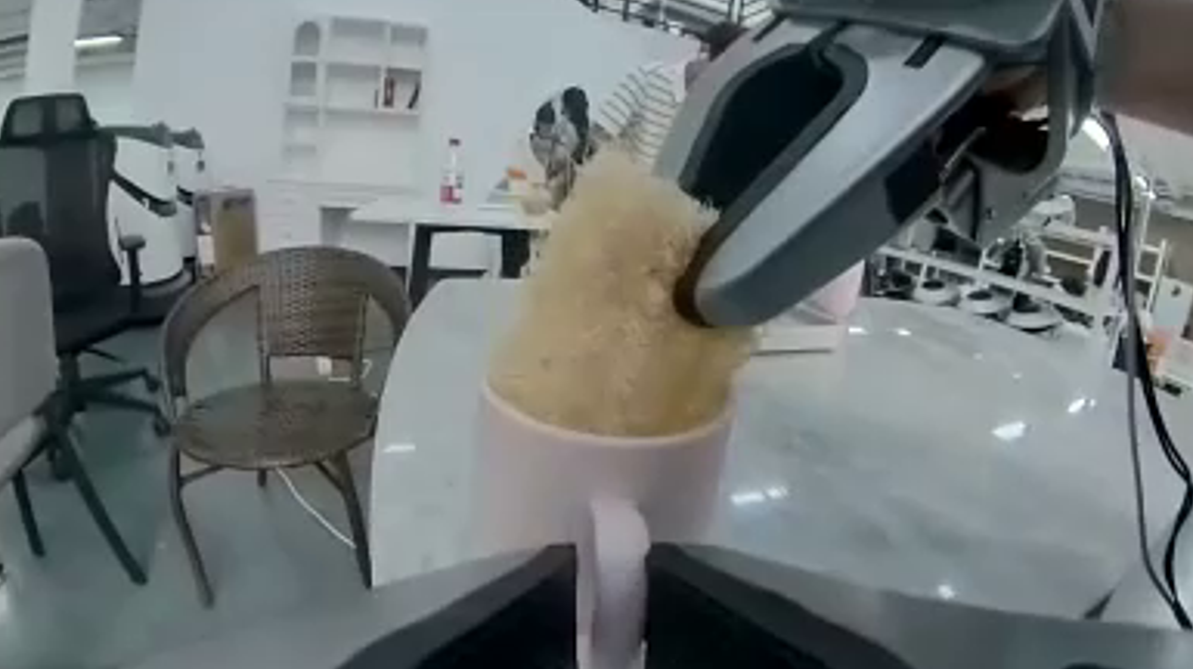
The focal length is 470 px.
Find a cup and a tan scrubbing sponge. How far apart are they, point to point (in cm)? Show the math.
Cup: pixel (550, 487), depth: about 13.1 cm
Tan scrubbing sponge: pixel (596, 354), depth: about 12.3 cm
Difference in the image plane: about 4.2 cm
Depth difference = 13.1 - 12.3 = 0.8 cm
Total distance = sqrt(difference in the image plane^2 + depth difference^2) = sqrt(4.2^2 + 0.8^2) = 4.3 cm
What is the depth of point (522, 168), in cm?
336.9
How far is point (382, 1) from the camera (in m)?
2.664
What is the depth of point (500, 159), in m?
3.286
